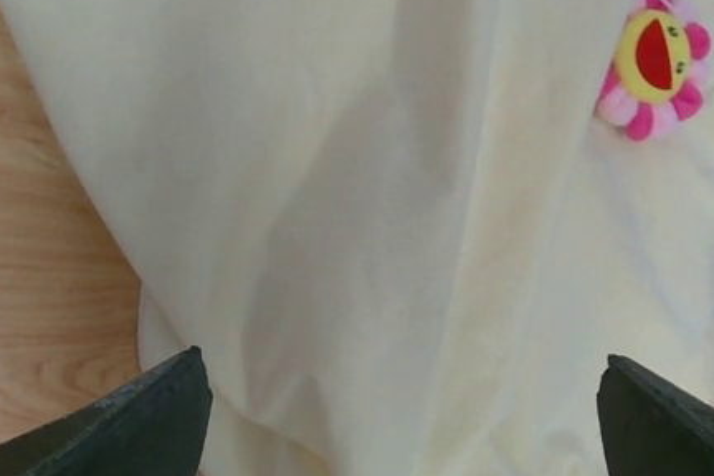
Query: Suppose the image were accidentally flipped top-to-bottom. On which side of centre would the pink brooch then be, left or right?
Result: right
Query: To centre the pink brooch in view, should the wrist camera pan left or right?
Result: right
